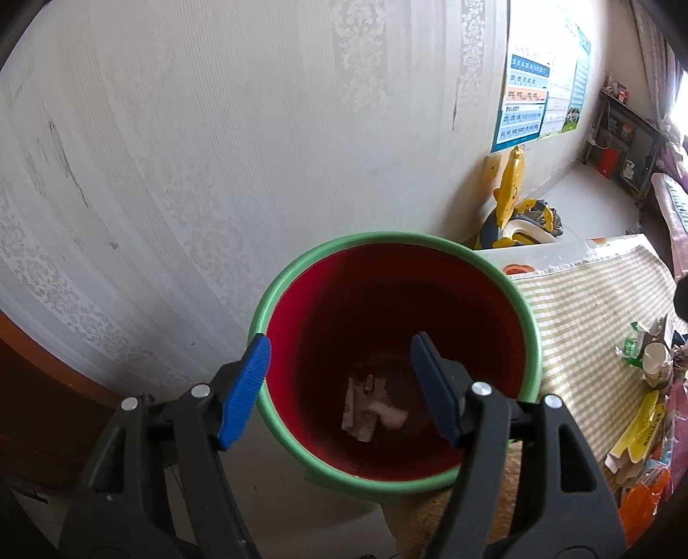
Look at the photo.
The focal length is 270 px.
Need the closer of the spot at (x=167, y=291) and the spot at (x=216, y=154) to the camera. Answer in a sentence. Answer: Of the spot at (x=167, y=291) and the spot at (x=216, y=154), the one in front from the camera's view is the spot at (x=216, y=154).
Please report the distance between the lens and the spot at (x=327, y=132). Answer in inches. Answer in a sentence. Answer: Along the camera's viewing axis, the spot at (x=327, y=132) is 12.5 inches out.
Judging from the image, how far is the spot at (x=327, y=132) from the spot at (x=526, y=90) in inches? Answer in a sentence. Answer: The spot at (x=327, y=132) and the spot at (x=526, y=90) sit about 25.2 inches from each other.
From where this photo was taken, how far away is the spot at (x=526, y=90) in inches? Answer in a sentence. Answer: The range from the camera to the spot at (x=526, y=90) is 18.4 inches.
